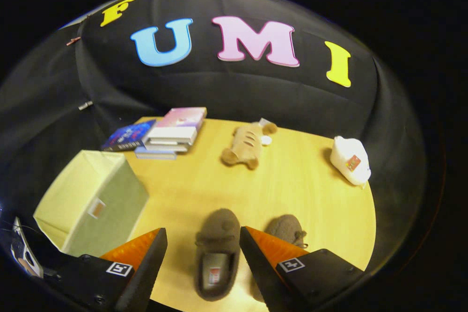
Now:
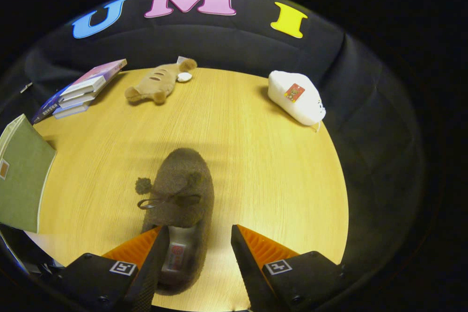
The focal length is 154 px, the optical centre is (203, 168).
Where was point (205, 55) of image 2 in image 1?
[277, 113]
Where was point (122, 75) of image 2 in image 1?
[203, 124]
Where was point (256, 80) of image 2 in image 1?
[319, 141]
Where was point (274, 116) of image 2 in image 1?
[335, 179]
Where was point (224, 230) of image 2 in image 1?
hidden
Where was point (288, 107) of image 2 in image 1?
[345, 173]
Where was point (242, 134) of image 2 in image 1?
[316, 198]
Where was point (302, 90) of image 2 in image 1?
[358, 161]
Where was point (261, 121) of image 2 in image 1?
[327, 185]
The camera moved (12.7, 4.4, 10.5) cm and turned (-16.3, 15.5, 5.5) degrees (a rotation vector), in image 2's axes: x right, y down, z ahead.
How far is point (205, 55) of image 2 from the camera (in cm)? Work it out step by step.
Match in image 1: (277, 113)
Lens distortion: too large to triangulate
Depth ≈ 46.5 cm
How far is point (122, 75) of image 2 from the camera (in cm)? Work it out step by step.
Match in image 1: (203, 124)
Lens distortion: too large to triangulate
Depth ≈ 46.8 cm
